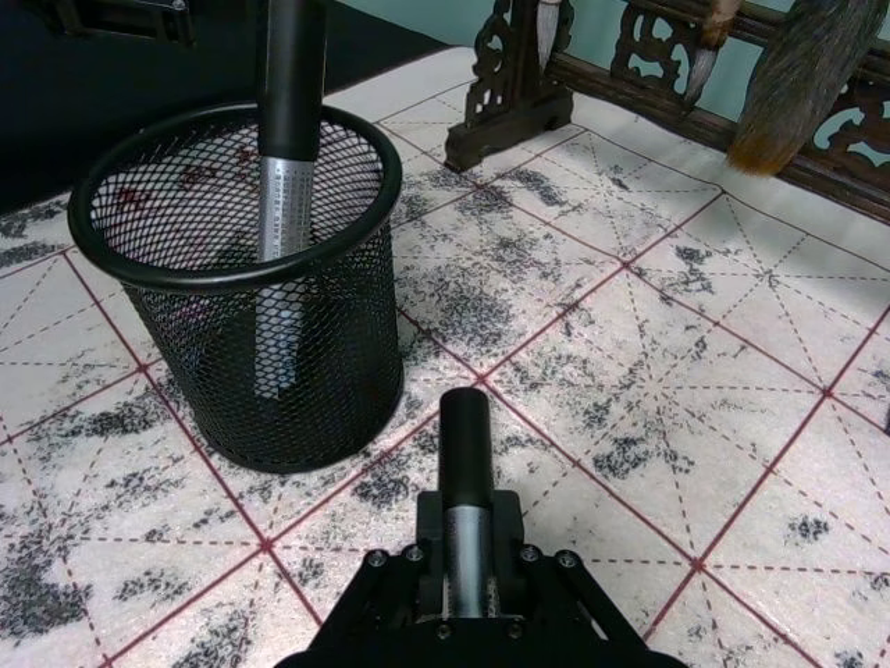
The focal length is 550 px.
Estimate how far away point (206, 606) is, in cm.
16.7
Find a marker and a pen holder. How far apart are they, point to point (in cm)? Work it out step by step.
Marker: pixel (465, 441), depth: about 16.8 cm
Pen holder: pixel (301, 363), depth: about 15.8 cm
Difference across the image: about 5.4 cm
Depth difference = 16.8 - 15.8 = 1.0 cm
Distance = sqrt(difference across the image^2 + depth difference^2) = sqrt(5.4^2 + 1.0^2) = 5.5 cm
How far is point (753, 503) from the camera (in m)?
0.191
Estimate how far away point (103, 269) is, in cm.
12.9
